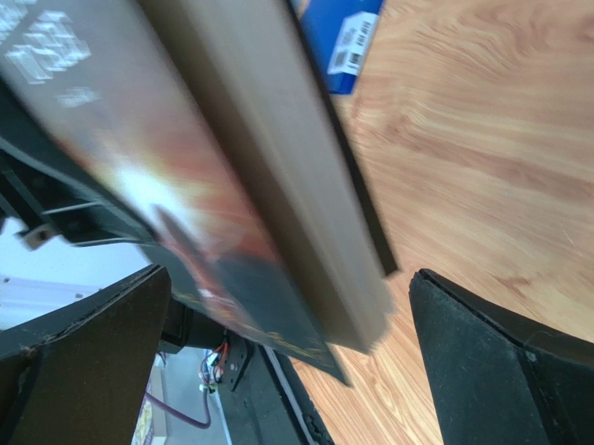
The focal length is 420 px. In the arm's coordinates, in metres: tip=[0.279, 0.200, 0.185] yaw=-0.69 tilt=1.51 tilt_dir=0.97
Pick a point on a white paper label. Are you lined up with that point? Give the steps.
White paper label: at (361, 23)
Spot straight below the gripper: (562, 350)
Gap right in the picture: about -0.077 m
Gap up in the picture: about 0.398 m
Picture right, in the arm's axes = (cos(yaw), sin(yaw)) = (cos(-0.69), sin(-0.69)) = (0.771, -0.637)
Picture up, in the arm's axes = (-sin(yaw), cos(yaw)) = (0.637, 0.771)
Move = gap right * picture right + gap up * picture up = -0.077 * (0.771, -0.637) + 0.398 * (0.637, 0.771) = (0.194, 0.356) m
Goal = tip + move = (0.279, 0.200) + (0.194, 0.356) = (0.473, 0.556) m
Length of the move = sqrt(0.194^2 + 0.356^2) = 0.405 m
Lined up (within 0.02 m)? 0.405 >= 0.02, so no
